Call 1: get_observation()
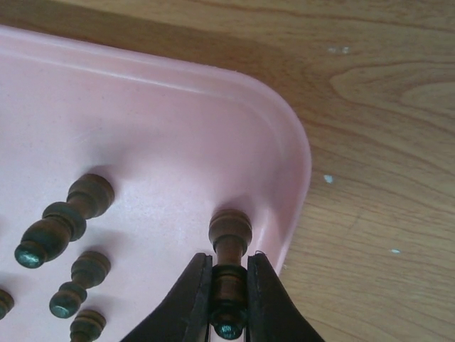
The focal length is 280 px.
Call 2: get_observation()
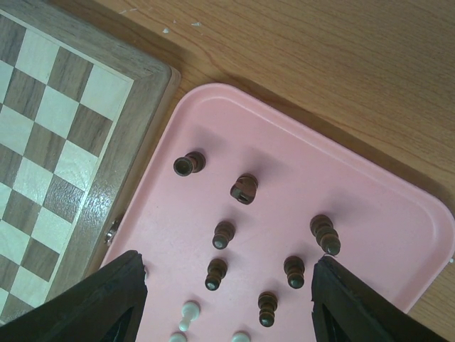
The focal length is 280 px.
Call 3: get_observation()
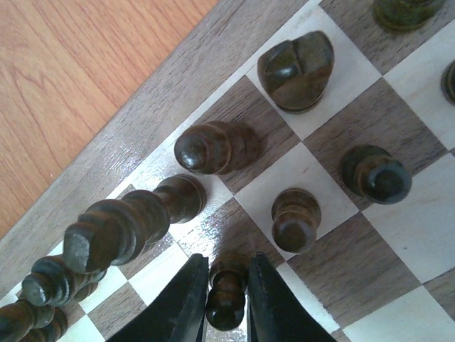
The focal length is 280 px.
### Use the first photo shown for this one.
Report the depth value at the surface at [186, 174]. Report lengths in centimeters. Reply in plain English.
Seen from the camera, the surface at [186, 174] lies at a depth of 11.2 cm.

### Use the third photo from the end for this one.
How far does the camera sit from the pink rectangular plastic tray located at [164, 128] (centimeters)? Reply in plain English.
By my estimate, the pink rectangular plastic tray located at [164, 128] is 10.6 cm from the camera.

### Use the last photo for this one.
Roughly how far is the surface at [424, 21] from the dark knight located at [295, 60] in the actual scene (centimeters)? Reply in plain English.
The distance separating the surface at [424, 21] and the dark knight located at [295, 60] is roughly 4.9 cm.

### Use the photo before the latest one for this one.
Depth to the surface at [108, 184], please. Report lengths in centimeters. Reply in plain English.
The distance from the camera to the surface at [108, 184] is 21.3 cm.

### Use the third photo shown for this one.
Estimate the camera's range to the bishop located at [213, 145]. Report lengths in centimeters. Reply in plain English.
Seen from the camera, the bishop located at [213, 145] lies at a depth of 6.1 cm.

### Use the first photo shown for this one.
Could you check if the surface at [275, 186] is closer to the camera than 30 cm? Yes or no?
Yes

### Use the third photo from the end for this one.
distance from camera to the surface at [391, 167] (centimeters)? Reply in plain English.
Looking through the camera, the surface at [391, 167] is about 10.9 cm away.

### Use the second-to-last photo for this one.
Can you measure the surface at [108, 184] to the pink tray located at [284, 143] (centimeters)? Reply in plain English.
Between the surface at [108, 184] and the pink tray located at [284, 143], the distance is 13.8 cm.

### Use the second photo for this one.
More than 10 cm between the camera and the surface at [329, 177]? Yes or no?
Yes

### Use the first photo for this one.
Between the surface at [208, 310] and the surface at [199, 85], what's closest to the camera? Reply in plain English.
Looking at the surface at [208, 310] and the surface at [199, 85], the camera sits closer to the surface at [208, 310].

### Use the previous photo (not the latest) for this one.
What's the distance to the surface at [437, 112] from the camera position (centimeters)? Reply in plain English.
The surface at [437, 112] lies at roughly 18.9 cm from the camera.

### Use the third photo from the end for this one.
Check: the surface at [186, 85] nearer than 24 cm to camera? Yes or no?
Yes

